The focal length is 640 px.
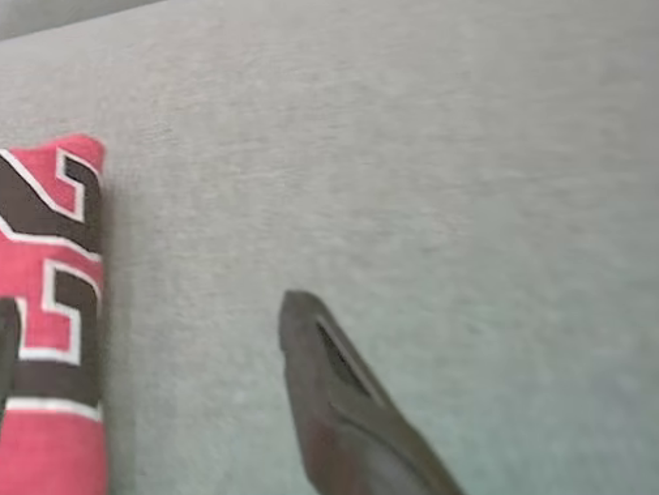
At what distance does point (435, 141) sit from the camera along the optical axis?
22.3 cm

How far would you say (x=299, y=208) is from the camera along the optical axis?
20.6 centimetres

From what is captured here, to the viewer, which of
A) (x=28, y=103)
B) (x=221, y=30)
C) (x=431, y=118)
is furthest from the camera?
(x=221, y=30)

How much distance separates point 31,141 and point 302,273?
0.440ft

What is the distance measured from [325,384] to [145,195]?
144 millimetres

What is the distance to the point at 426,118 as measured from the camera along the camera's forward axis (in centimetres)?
23.3

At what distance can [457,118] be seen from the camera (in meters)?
0.23

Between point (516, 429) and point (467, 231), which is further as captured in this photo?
point (467, 231)

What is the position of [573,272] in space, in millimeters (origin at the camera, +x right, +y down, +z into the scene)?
(60, 7, 187)

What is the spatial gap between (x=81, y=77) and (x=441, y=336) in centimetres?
20.2

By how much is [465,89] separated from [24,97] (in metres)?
0.19

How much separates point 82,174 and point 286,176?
6.6cm

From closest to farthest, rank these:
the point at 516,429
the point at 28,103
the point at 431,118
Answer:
the point at 516,429, the point at 431,118, the point at 28,103

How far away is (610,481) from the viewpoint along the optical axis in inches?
5.99

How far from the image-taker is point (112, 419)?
0.523ft

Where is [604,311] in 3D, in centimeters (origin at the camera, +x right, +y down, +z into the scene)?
(6.4, 1.6, 17.9)

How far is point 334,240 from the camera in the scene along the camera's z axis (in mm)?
197

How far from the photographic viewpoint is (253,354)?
171mm

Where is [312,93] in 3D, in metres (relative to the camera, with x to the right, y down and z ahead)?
(-0.007, -0.058, 0.249)

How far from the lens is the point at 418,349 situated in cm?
17.2

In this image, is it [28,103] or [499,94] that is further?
[28,103]

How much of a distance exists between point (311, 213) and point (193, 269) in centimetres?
4.0

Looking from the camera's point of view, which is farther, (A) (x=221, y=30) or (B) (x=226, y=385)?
(A) (x=221, y=30)
